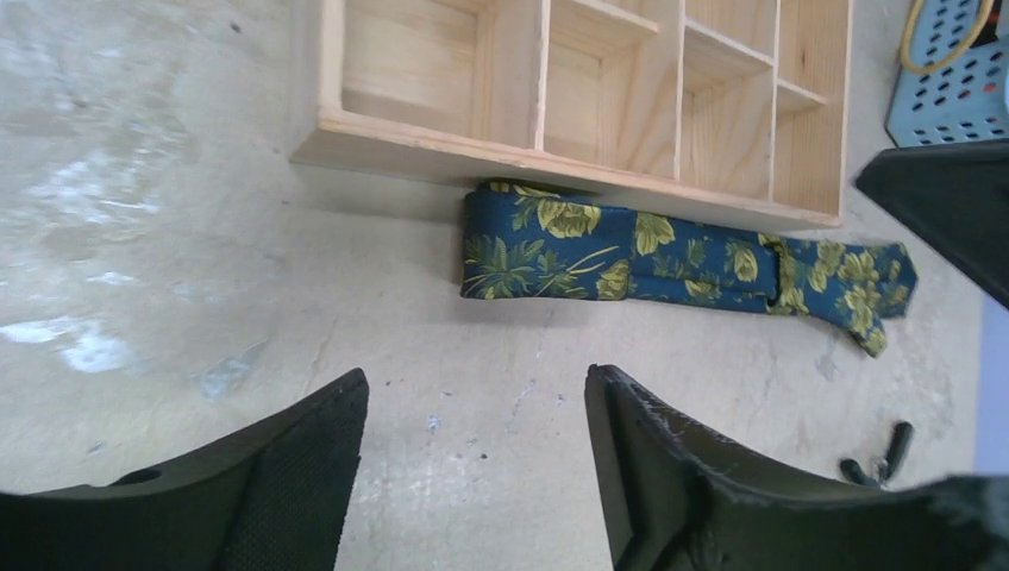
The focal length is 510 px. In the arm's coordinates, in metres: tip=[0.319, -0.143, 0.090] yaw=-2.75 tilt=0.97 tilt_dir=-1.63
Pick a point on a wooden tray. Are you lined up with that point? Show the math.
Wooden tray: at (660, 104)
Going straight down, the gripper lands at: (389, 350)
Gap right in the image ≈ 0.111 m
Gap up in the image ≈ 0.113 m
Image right, in the arm's axes = (cos(yaw), sin(yaw)) = (cos(-2.75), sin(-2.75)) = (-0.924, -0.382)
Image up, in the arm's axes = (-sin(yaw), cos(yaw)) = (0.382, -0.924)
Move = gap right · image right + gap up · image up = 0.111 · (-0.924, -0.382) + 0.113 · (0.382, -0.924) = (-0.059, -0.147) m
New position = tip + move = (0.319, -0.143) + (-0.059, -0.147) = (0.260, -0.290) m
Length of the move = √((-0.059)² + (-0.147)²) = 0.158 m
Lined up (within 0.02 m)? 0.158 ≥ 0.02, so no
